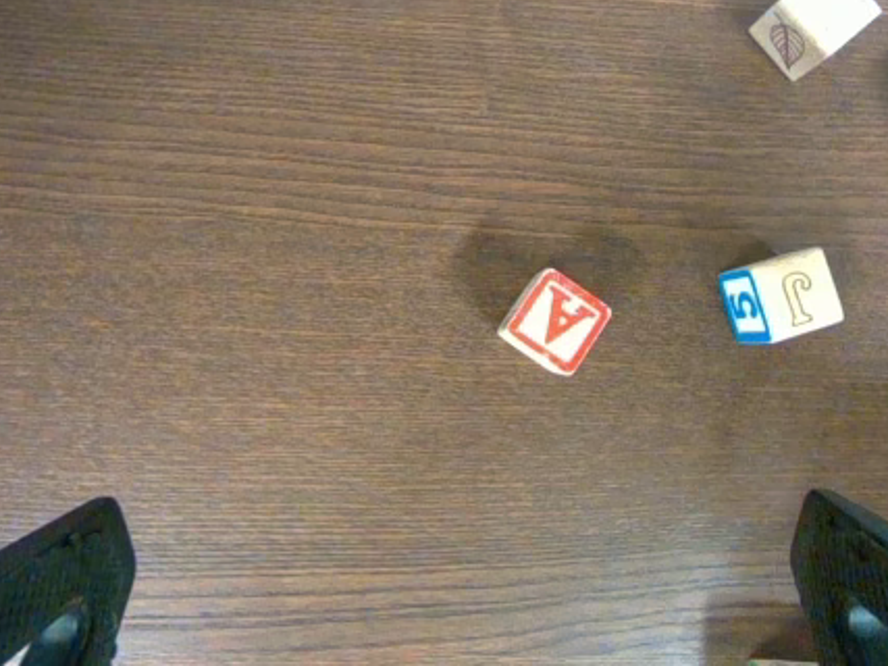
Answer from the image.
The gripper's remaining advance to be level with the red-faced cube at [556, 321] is 0.150 m.
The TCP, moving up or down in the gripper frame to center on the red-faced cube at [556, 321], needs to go 0.047 m down.
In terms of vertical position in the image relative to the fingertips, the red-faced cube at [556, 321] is further up.
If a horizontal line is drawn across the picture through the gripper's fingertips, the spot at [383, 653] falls below it.
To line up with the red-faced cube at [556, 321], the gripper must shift right.
